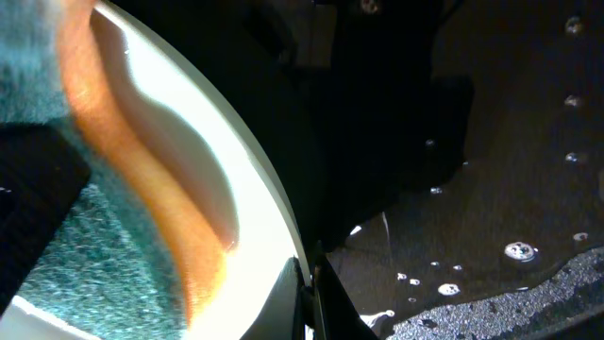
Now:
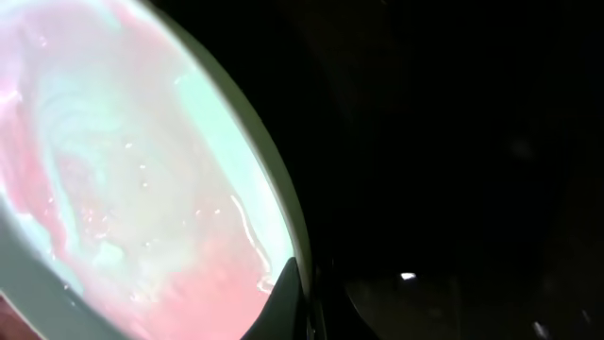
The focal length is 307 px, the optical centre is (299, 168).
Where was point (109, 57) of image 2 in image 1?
out of view
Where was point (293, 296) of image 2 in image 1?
on the gripper
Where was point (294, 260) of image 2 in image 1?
on the gripper
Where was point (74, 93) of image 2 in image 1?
out of view
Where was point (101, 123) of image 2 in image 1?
out of view
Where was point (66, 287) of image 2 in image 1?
out of view
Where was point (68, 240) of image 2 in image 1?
out of view
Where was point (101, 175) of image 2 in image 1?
out of view
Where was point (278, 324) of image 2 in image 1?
on the gripper
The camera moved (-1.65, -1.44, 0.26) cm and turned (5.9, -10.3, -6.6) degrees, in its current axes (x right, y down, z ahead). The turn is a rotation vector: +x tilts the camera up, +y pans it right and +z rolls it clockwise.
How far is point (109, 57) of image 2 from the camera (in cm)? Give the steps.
In image 1: out of view, so can't triangulate
Depth ≈ 9.7 cm
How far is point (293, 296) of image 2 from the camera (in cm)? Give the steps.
In image 1: it moves with the camera, so can't triangulate
Depth ≈ 6.8 cm
